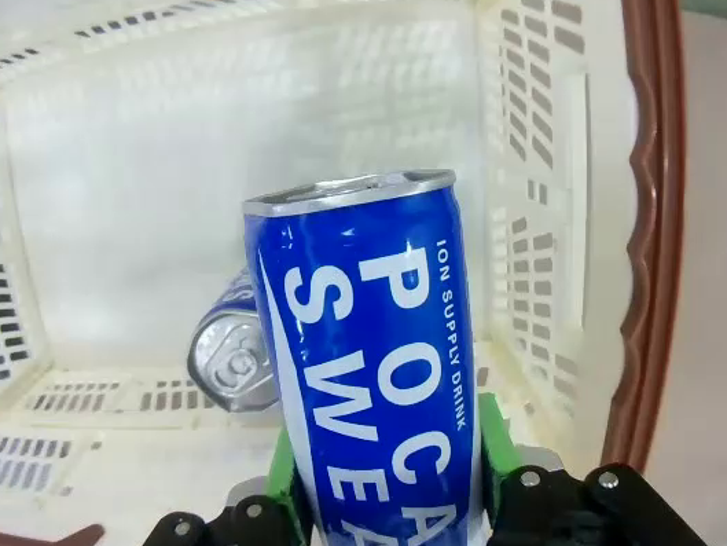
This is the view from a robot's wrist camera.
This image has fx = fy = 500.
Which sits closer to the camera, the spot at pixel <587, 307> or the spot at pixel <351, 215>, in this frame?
The spot at pixel <351, 215>.

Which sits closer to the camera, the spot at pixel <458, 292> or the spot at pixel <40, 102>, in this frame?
The spot at pixel <458, 292>.

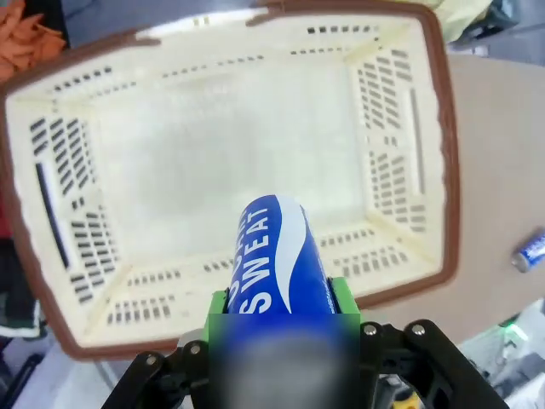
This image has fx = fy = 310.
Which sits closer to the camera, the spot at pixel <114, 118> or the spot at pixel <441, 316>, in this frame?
The spot at pixel <114, 118>.

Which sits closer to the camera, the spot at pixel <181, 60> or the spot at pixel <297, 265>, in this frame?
The spot at pixel <297, 265>.

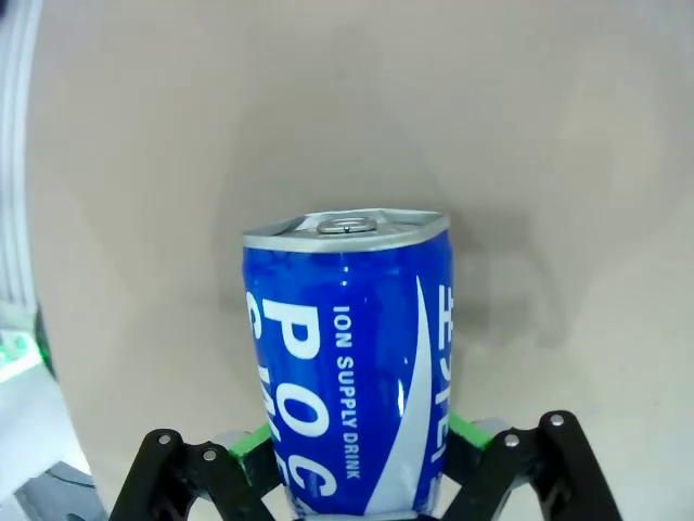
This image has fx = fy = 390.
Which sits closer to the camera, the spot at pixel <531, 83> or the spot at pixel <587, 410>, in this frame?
The spot at pixel <531, 83>.

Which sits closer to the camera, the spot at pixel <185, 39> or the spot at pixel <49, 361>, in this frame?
The spot at pixel <185, 39>.

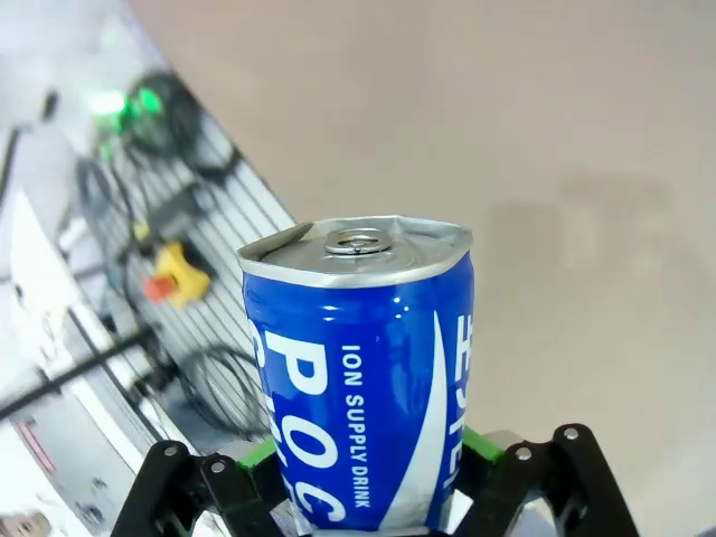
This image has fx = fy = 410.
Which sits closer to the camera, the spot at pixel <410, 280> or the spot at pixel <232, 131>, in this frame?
The spot at pixel <410, 280>.

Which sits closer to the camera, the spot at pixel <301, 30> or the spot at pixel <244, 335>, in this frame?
The spot at pixel <301, 30>.

